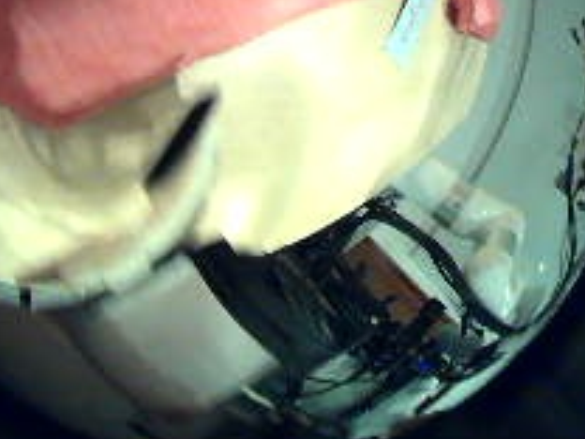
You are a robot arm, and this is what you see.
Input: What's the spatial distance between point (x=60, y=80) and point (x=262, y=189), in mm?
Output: 125 millimetres
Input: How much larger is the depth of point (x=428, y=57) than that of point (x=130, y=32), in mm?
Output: 120 millimetres
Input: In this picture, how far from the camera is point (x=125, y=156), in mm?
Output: 74 millimetres
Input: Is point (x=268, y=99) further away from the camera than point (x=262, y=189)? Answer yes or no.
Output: no
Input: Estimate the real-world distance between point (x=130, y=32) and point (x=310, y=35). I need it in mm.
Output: 78 millimetres
